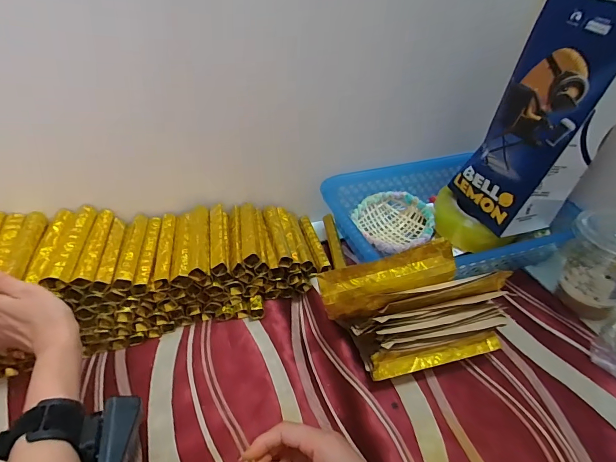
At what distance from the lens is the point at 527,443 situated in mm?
352

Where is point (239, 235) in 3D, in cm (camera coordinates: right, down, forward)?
(-9.2, 0.6, 49.3)

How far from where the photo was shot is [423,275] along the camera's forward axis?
1.320ft

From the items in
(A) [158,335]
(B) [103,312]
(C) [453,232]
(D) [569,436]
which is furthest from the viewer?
(C) [453,232]

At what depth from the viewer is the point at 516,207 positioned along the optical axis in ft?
1.577

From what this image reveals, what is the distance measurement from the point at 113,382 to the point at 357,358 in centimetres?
28.5

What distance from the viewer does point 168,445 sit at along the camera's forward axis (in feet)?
1.195

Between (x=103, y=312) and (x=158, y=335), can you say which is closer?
(x=103, y=312)

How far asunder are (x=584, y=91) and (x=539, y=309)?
0.265m

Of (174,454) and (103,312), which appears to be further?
(103,312)

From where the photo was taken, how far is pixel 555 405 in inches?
14.78

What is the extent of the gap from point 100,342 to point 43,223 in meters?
0.166

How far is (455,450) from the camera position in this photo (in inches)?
13.62

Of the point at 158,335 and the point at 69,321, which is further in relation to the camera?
the point at 158,335

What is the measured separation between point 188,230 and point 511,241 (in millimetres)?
486

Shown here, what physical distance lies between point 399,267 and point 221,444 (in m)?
0.258

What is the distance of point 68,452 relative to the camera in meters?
0.289

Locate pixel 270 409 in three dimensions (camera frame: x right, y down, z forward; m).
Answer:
(-0.040, 0.192, 0.387)

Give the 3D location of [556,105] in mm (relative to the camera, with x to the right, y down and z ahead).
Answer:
(280, -141, 409)

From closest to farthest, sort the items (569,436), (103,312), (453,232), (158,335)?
(569,436) < (103,312) < (158,335) < (453,232)

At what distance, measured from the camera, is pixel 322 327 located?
479 mm

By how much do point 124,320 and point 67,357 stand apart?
0.094 meters

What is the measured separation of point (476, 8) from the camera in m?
0.535
